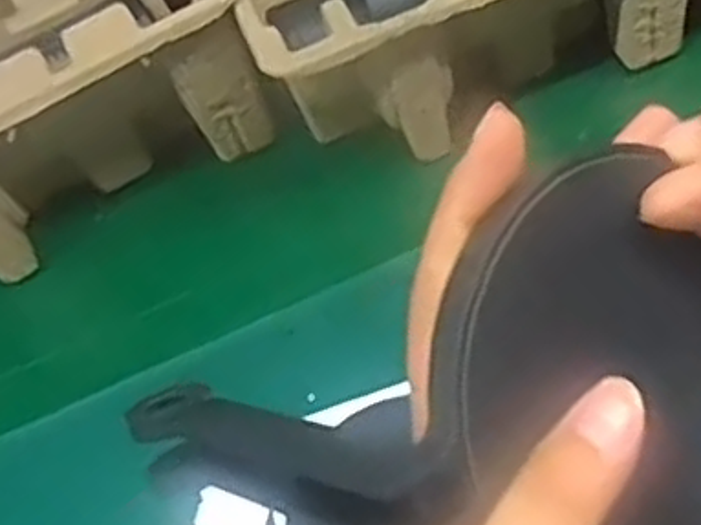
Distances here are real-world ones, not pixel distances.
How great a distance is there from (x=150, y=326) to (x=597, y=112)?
0.280 m

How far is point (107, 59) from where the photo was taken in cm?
47.9

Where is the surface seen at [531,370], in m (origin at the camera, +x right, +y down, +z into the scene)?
(0.045, 0.027, 0.254)

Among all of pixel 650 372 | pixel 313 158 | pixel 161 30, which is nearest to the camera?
pixel 650 372

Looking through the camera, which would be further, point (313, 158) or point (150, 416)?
point (313, 158)

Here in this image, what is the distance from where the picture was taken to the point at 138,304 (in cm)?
61.2

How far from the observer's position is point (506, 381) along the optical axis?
0.833 ft

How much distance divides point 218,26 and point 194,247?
0.510 feet

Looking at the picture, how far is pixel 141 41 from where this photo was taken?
0.482 meters

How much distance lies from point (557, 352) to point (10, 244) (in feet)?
1.172

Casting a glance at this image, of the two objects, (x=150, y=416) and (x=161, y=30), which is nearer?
(x=150, y=416)

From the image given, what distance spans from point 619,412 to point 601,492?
1.6cm

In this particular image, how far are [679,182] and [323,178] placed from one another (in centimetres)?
38.5

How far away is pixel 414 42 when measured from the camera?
0.473 m

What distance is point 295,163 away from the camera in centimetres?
59.1

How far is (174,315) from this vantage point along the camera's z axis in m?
0.617

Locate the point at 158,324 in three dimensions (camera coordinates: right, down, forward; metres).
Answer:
(-0.108, 0.035, 0.616)

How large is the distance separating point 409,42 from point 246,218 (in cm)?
17.7

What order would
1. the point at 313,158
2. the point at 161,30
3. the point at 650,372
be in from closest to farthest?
the point at 650,372
the point at 161,30
the point at 313,158

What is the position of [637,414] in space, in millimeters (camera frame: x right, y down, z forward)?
(57, 30, 202)

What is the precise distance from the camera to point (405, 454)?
0.209 m

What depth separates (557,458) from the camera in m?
0.199
